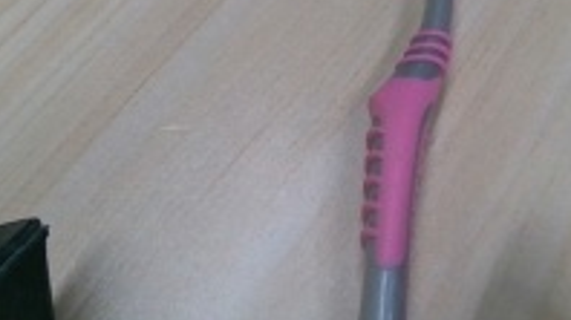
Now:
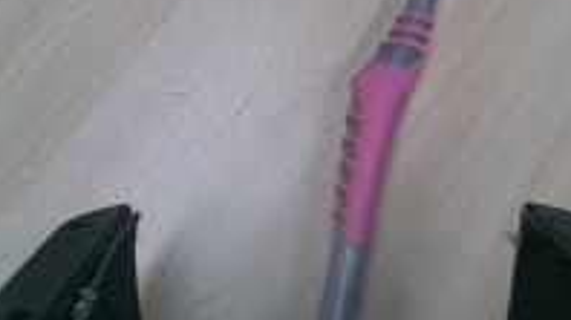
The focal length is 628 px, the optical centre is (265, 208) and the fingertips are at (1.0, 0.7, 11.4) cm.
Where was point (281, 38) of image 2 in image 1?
[289, 75]
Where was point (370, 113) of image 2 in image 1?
[393, 126]
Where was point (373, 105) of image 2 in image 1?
[396, 118]
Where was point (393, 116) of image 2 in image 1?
[420, 131]
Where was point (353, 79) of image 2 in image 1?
[371, 100]
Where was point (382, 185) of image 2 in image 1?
[415, 204]
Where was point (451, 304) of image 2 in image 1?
out of view
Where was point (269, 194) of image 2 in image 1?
[285, 230]
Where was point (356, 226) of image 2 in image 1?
[391, 246]
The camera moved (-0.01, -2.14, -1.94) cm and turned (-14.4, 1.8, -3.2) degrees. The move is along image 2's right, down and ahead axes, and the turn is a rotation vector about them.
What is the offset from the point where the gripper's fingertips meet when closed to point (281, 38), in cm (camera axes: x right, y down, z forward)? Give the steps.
Same point in image 1: (289, 75)
Lens distortion: small
Without the rotation = (289, 75) rotated by (14.4, -1.8, 3.2) degrees = (283, -102)
Parallax in y = -102 - 38 = -140 px
Pixels from centre = -102 - 208 = -310 px
Depth = (focal length * move down - pixels from centre * move ahead) / parallax = (628 * (-2.14) - (-310) * (-1.94)) / (-140) = (-1343.92 - 601.4) / (-140) = -1945.32 / (-140) = 13.9 cm
Right of the camera = (x - centre x) * depth / focal length = (281 - 265) * 13.9 / 628 = 0.4 cm
Down from the camera = (y - centre y) * depth / focal length = (38 - 208) * 13.9 / 628 = -3.8 cm
From the fingertips = (right, down, depth) - fingertips = (0.4, -3.8, 13.9) - (1.0, 0.7, 11.4) = (-0.6, -4.5, 2.5) cm
Between the fingers? no
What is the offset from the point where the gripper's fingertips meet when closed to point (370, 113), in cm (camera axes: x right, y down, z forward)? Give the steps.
Same point in image 1: (393, 126)
Lens distortion: small
Without the rotation = (393, 126) rotated by (14.4, -1.8, 3.2) degrees = (389, -35)
Parallax in y = -35 - 113 = -148 px
Pixels from centre = -35 - 208 = -243 px
Depth = (focal length * move down - pixels from centre * move ahead) / parallax = (628 * (-2.14) - (-243) * (-1.94)) / (-148) = (-1343.92 - 471.42) / (-148) = -1815.34 / (-148) = 12.3 cm
Right of the camera = (x - centre x) * depth / focal length = (370 - 265) * 12.3 / 628 = 2.1 cm
Down from the camera = (y - centre y) * depth / focal length = (113 - 208) * 12.3 / 628 = -1.9 cm
From the fingertips = (right, down, depth) - fingertips = (2.1, -1.9, 12.3) - (1.0, 0.7, 11.4) = (1.1, -2.6, 0.9) cm
Between the fingers? no
